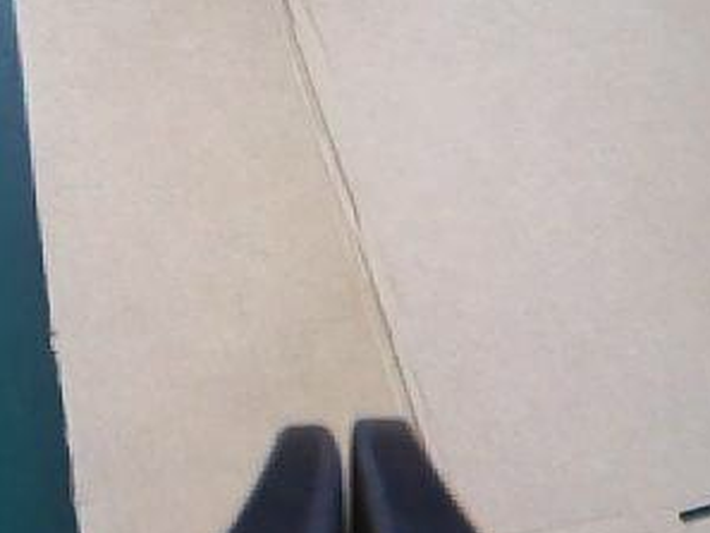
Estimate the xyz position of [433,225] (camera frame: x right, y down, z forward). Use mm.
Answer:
(24, -13, 367)

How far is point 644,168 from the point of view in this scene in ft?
1.232

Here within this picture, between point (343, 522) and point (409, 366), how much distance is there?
24.2 centimetres

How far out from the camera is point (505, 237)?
0.363 meters

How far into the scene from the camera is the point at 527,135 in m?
0.385

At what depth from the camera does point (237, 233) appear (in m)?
0.354

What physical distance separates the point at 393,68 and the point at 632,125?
8.2 cm

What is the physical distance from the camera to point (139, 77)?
38.1 centimetres

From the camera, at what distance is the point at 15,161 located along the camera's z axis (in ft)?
1.271

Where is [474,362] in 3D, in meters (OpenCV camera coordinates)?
(0.034, 0.027, 0.341)

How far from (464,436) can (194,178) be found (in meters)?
0.114

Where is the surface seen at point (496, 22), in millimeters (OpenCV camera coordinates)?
(50, -86, 413)

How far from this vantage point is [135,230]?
0.346 meters

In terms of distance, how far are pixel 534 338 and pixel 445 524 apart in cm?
25.2

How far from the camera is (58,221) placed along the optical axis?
34.2 cm

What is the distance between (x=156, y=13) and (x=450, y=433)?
0.179m

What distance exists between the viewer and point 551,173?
376 mm

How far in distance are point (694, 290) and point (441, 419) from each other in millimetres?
85
